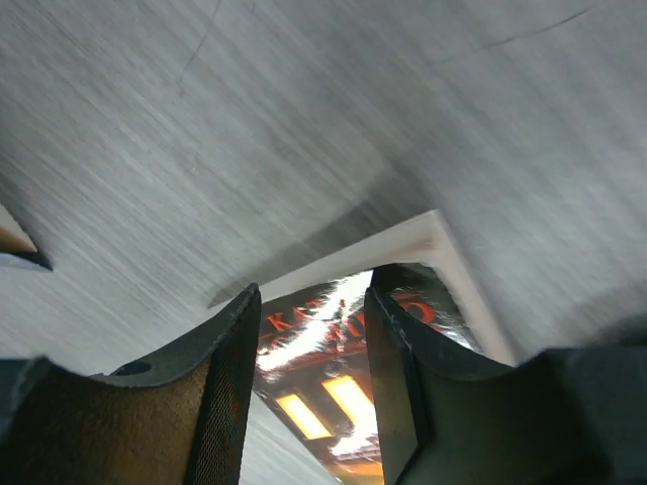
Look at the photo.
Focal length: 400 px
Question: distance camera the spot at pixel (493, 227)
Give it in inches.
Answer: The spot at pixel (493, 227) sits 6.0 inches from the camera.

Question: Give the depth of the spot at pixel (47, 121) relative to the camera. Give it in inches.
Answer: In camera coordinates, the spot at pixel (47, 121) has a depth of 6.7 inches.

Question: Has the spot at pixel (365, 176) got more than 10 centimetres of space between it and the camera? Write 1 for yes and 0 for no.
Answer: 1

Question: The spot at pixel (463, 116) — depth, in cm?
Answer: The camera sees the spot at pixel (463, 116) at a depth of 13.4 centimetres.

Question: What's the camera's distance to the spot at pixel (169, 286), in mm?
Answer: In this image, the depth of the spot at pixel (169, 286) is roughly 205 millimetres.

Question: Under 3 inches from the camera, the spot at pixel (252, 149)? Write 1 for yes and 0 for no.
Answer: 0

